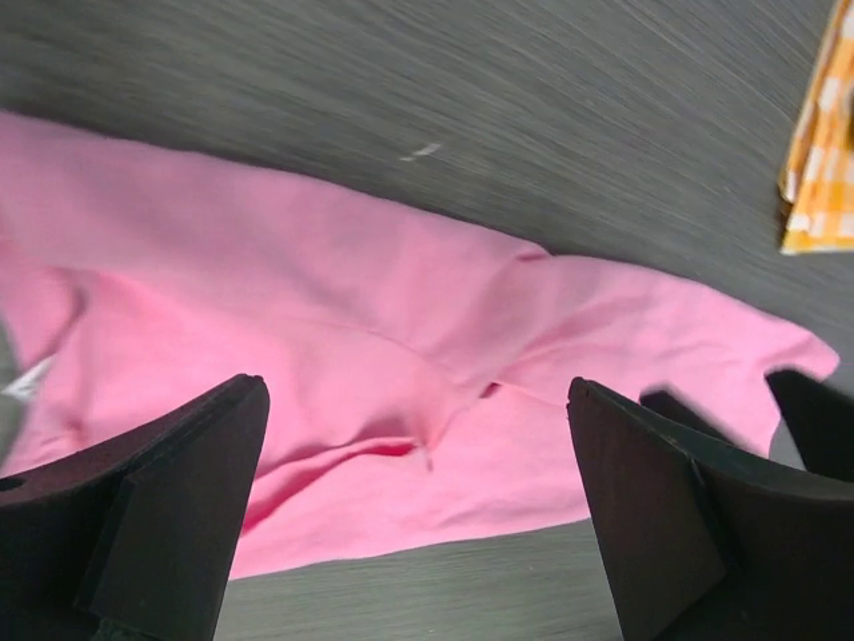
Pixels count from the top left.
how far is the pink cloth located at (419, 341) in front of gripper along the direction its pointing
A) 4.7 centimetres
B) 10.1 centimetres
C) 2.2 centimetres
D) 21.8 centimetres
B)
